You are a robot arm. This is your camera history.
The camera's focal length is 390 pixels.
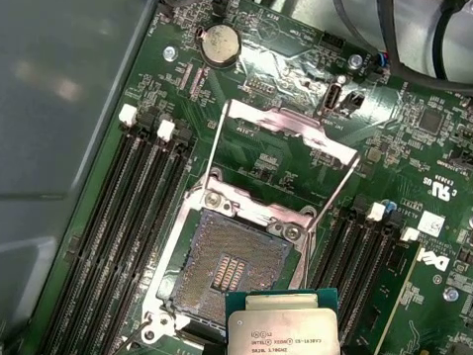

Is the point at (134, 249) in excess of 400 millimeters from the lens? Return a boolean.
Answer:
False
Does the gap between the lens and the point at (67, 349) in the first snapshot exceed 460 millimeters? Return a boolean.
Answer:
False
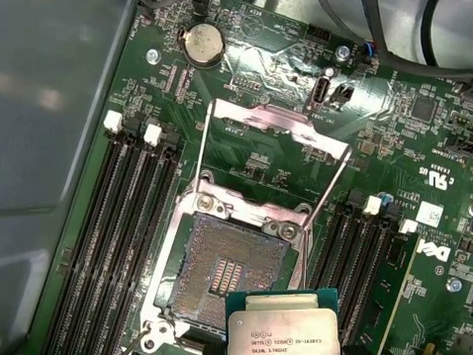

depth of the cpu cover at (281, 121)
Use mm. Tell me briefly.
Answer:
155 millimeters or so.
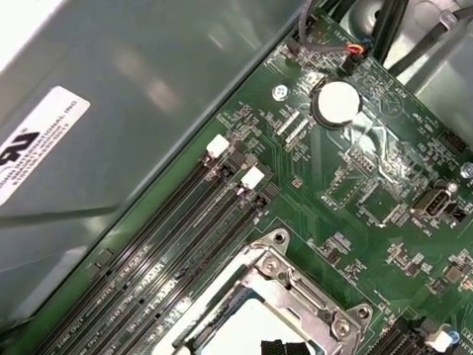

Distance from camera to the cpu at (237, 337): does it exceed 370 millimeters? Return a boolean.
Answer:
False
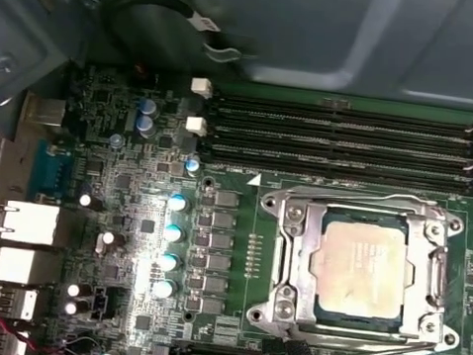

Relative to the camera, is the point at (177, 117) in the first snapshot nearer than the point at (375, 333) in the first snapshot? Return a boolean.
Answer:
False
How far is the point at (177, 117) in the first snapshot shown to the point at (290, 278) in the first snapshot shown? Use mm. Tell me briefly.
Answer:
Around 107 millimeters.
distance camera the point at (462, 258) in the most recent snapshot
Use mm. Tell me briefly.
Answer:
Roughly 186 millimeters from the viewpoint.
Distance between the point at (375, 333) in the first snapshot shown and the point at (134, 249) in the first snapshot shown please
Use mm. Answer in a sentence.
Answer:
That's roughly 132 millimeters.
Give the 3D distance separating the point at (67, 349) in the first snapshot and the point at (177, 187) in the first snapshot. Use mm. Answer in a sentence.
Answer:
I'd say 107 millimeters.
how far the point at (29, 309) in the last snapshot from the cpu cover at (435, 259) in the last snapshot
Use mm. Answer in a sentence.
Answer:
They're about 189 millimeters apart.
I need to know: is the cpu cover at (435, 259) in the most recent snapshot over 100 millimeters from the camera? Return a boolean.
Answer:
True
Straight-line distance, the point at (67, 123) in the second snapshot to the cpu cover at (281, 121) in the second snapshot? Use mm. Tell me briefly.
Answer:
Estimated: 102 millimeters.
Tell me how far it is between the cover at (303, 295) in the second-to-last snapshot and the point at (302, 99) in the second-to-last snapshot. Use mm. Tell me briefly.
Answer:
Straight line: 94 millimeters.
